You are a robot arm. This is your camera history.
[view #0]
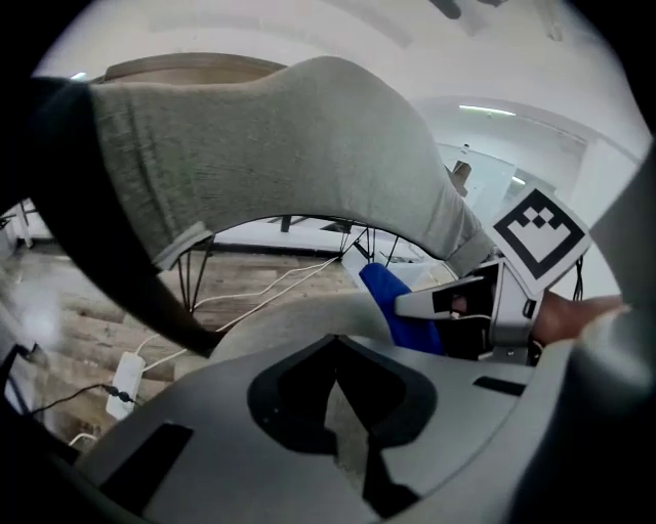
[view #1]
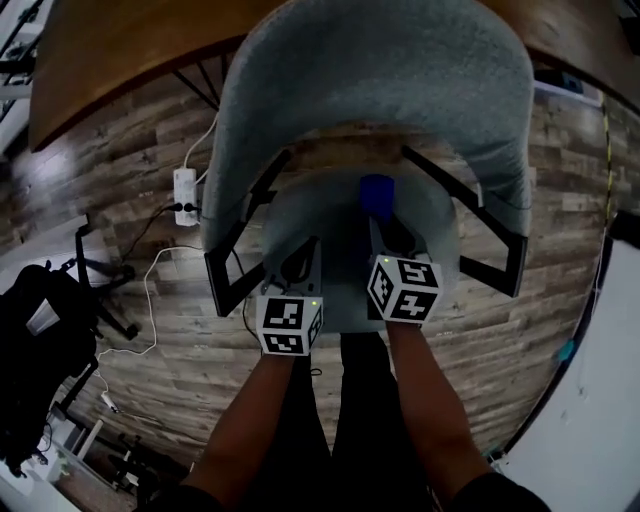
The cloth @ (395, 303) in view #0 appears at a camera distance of 17.1 cm.
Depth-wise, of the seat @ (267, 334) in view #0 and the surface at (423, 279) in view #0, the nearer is the seat @ (267, 334) in view #0.
